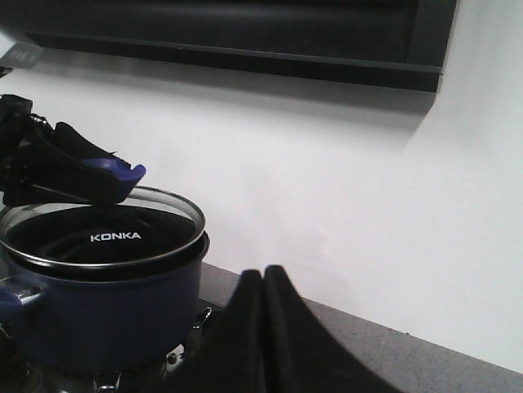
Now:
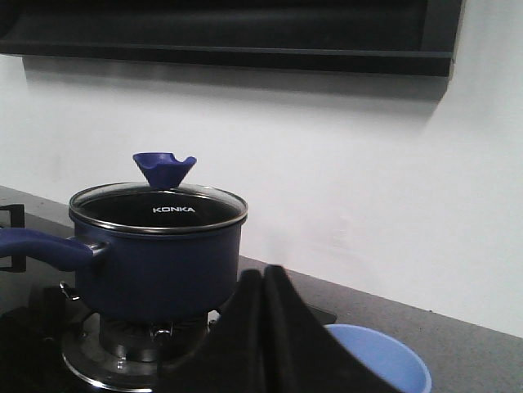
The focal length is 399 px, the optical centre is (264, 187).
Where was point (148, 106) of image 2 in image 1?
[115, 102]
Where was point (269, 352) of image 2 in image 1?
on the gripper
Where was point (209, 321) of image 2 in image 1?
[169, 356]
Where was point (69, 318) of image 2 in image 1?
[11, 353]
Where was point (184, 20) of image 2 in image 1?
[152, 12]
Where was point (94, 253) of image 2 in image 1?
[24, 303]
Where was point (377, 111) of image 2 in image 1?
[359, 122]
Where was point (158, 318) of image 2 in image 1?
[104, 367]
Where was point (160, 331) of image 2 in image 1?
[103, 387]
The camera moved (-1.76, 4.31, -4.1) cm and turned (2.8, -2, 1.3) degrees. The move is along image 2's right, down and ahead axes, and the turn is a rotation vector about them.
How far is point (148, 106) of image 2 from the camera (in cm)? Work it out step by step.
Same point in image 1: (115, 102)
Lens distortion: small
Without the rotation = (115, 102) rotated by (-2.8, 2, -1.3) degrees = (130, 126)
Parallax in y = 126 - 106 = 20 px
Pixels from centre = 126 - 187 = -61 px
Depth = (focal length · move down - pixels from centre · move ahead) / parallax = (399 · 4.31 - (-61) · (-4.1)) / 20 = (1719.69 - 250.1) / 20 = 1469.59 / 20 = 73.5 cm
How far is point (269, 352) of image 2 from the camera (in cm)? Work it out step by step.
Same point in image 1: it moves with the camera, so can't triangulate
Depth by eye ≈ 8.8 cm
